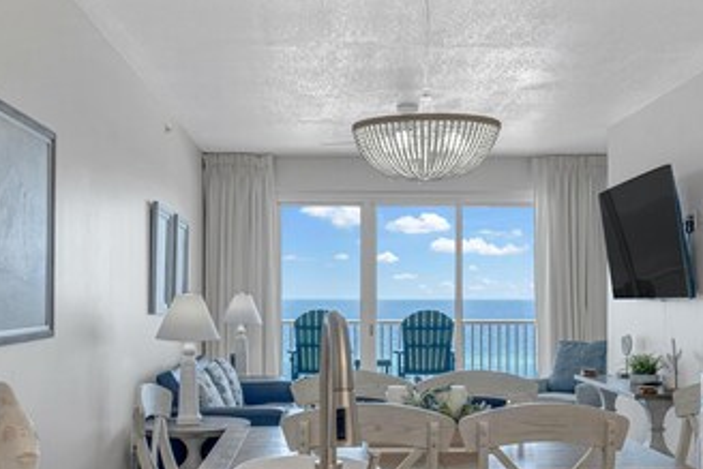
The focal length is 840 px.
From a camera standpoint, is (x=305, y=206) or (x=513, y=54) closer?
(x=513, y=54)

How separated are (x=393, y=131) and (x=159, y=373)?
2347 millimetres

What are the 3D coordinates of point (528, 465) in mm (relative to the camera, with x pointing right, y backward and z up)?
(601, -2810, -788)

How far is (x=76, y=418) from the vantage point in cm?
351

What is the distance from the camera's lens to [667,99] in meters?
5.60

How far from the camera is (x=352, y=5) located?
3811 mm

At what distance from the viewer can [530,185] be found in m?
7.84

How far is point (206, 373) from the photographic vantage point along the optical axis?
531cm

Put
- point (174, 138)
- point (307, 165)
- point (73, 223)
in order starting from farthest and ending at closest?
point (307, 165)
point (174, 138)
point (73, 223)

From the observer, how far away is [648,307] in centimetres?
598

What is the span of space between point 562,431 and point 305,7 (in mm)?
2210

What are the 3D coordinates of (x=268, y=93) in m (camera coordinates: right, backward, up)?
(-0.53, -5.42, 0.89)

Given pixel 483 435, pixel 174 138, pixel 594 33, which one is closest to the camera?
pixel 483 435

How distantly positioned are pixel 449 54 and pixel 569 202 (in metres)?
3.53

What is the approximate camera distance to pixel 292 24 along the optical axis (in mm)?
4067

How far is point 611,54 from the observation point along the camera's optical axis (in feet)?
15.4

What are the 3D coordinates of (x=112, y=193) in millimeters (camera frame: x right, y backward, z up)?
(-1209, -4254, 201)

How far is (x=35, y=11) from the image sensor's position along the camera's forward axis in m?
3.17

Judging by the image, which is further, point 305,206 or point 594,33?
point 305,206

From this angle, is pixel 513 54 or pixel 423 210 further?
pixel 423 210

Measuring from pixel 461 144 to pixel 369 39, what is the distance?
78 cm

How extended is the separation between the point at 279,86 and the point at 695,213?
104 inches

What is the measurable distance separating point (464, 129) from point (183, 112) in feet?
9.10
